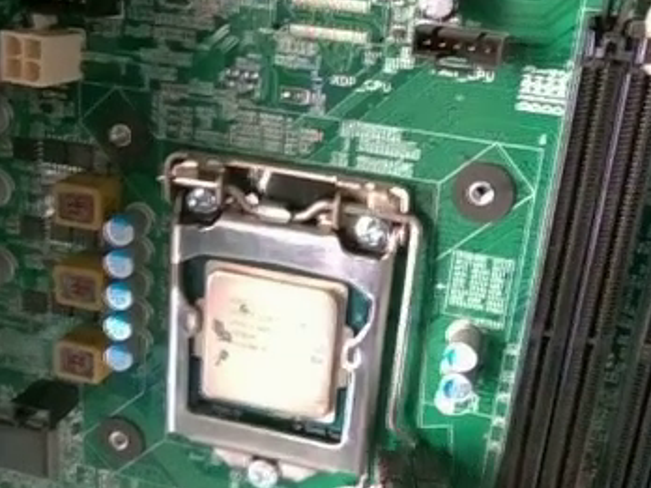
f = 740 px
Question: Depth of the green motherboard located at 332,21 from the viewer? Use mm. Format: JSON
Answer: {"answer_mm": 137}

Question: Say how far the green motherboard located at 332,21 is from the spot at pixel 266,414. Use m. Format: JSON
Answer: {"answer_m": 0.085}

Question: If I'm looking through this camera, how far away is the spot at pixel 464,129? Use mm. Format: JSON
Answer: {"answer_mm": 137}

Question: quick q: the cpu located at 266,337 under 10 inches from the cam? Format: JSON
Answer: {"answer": true}

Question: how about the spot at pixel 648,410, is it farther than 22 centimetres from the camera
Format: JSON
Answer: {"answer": false}

